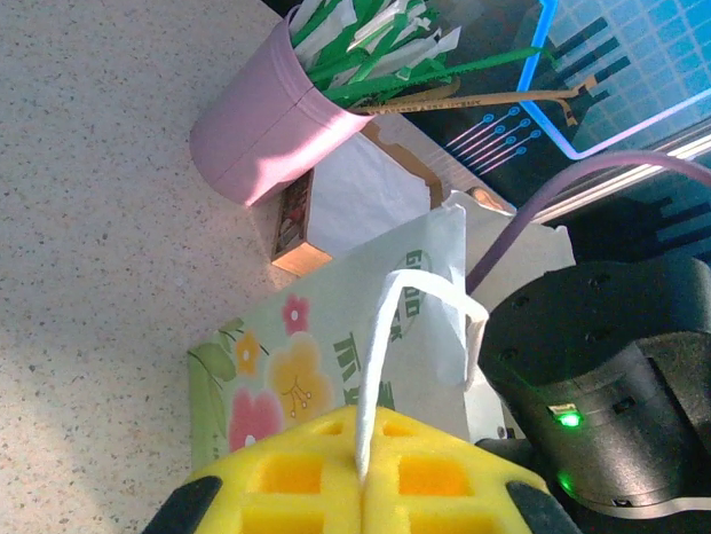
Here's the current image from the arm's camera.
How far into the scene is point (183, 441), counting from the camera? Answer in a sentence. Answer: The depth is 32.1 centimeters.
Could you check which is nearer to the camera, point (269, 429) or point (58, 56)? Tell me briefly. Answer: Looks like point (269, 429).
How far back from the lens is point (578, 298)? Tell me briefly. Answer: Roughly 14.0 centimeters from the viewpoint.
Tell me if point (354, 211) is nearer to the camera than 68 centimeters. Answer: Yes.
